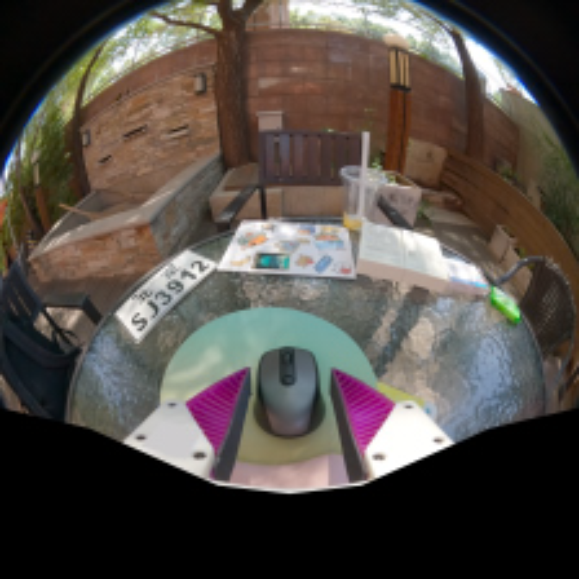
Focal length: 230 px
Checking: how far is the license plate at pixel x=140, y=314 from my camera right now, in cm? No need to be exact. 28 centimetres
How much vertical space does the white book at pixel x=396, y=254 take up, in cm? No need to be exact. 3 centimetres
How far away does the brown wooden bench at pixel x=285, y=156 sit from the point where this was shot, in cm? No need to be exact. 89 centimetres
